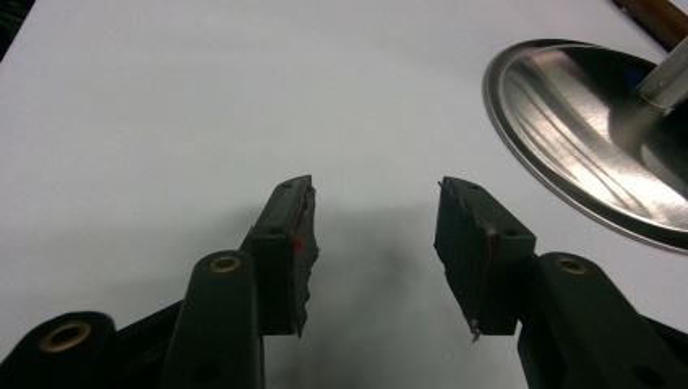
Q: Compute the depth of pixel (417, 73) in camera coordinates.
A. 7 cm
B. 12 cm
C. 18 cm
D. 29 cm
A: C
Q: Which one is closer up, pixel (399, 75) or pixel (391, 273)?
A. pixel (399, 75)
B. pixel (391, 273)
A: B
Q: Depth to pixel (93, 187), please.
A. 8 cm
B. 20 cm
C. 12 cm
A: C
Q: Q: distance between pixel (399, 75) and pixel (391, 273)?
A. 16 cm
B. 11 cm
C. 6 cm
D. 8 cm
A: B
